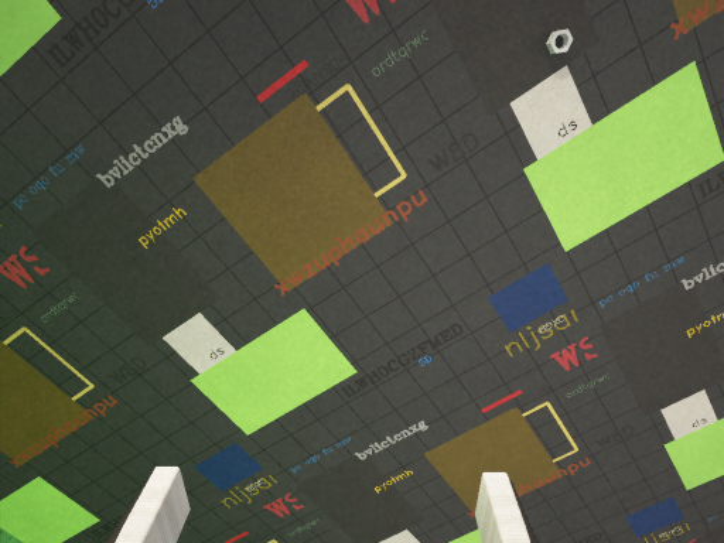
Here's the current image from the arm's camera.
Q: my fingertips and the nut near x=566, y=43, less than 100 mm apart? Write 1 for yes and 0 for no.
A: 0
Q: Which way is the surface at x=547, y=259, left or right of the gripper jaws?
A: right
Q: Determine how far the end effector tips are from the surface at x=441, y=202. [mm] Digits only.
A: 234
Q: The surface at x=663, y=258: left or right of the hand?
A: right
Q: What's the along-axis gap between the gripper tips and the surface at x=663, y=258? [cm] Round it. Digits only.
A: 23
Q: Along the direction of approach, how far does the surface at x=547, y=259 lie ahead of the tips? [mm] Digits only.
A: 225
